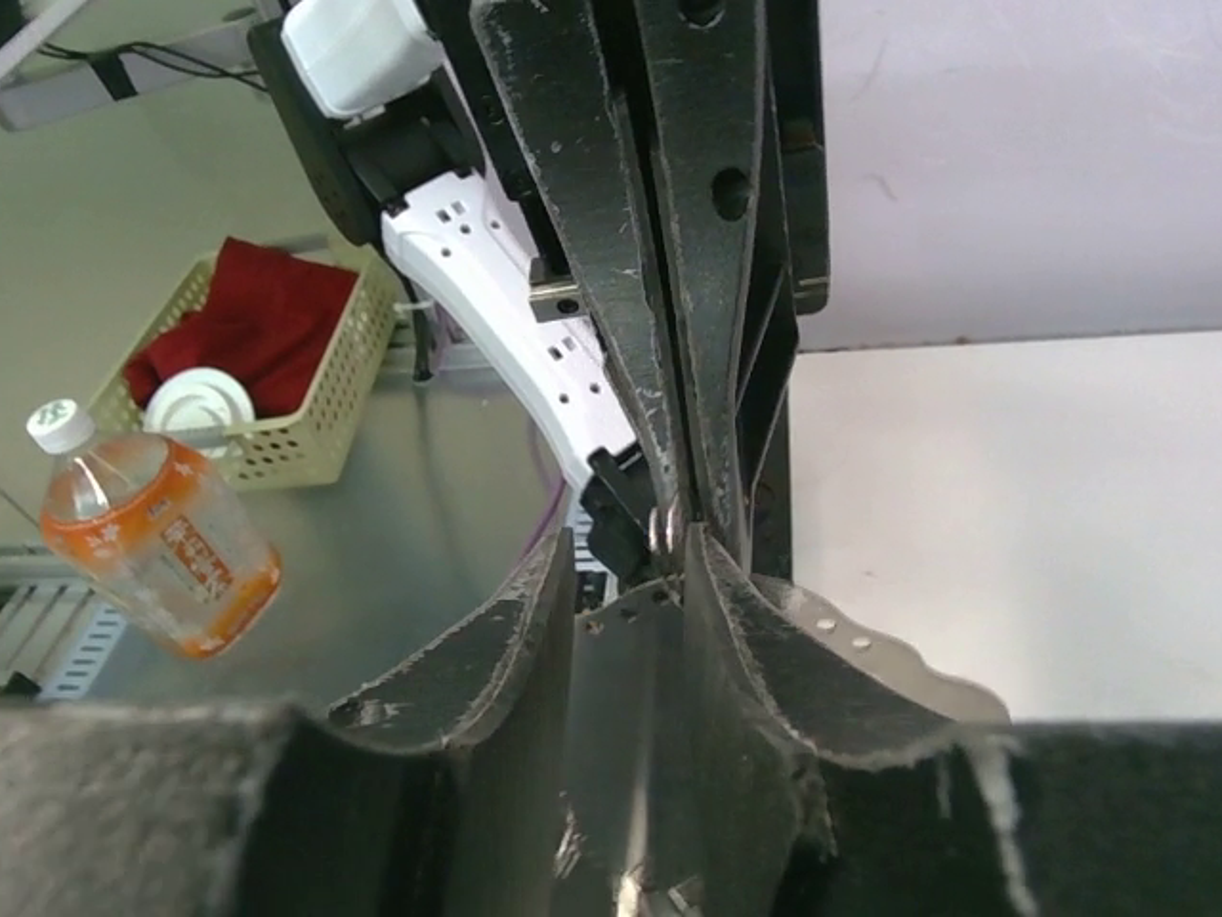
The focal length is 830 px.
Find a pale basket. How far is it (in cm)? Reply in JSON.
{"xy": [281, 449], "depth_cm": 65.5}
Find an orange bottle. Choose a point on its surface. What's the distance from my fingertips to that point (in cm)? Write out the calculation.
Where the fingertips would meet: at (626, 552), depth: about 14.9 cm
Orange bottle: at (142, 516), depth: about 49.8 cm
Forward = object depth - fingertip depth = 49.8 - 14.9 = 34.9 cm
Right of the fingertips: about -29.8 cm
Down from the fingertips: about 1.8 cm
Distance = sqrt(forward^2 + right^2 + down^2) = sqrt(34.9^2 + (-29.8)^2 + 1.8^2) = 45.9 cm
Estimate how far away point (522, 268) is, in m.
0.467
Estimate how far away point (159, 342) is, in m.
0.722
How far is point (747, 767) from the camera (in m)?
0.073
